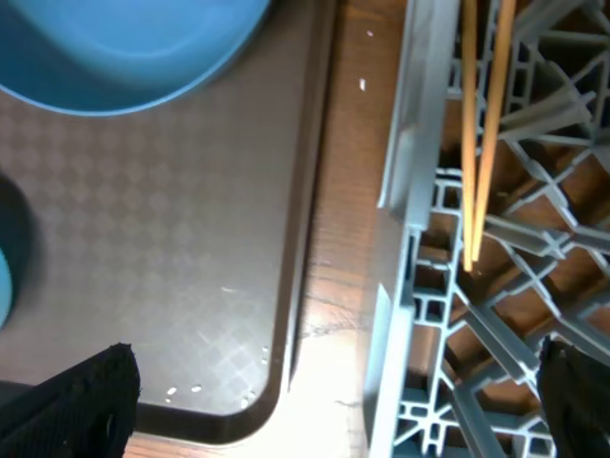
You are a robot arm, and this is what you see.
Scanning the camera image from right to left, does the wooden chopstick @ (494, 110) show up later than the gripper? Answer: no
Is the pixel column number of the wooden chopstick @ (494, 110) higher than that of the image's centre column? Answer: yes
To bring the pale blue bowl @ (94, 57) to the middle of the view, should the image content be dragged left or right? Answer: right
